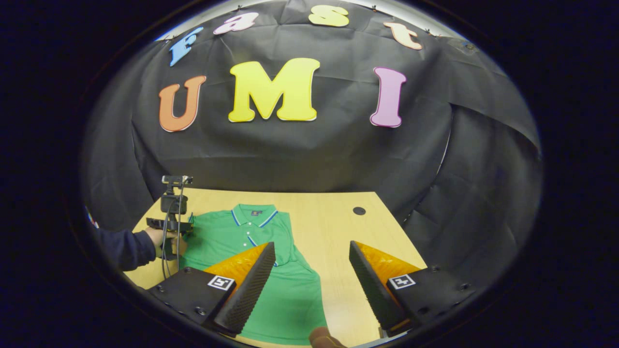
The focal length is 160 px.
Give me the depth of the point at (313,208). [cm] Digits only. 61.1
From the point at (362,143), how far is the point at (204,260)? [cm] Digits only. 73.8
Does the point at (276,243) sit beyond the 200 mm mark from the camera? Yes
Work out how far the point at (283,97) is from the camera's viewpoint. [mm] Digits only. 505
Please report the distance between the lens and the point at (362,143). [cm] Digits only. 60.9
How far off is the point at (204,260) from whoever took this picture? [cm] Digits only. 30.1
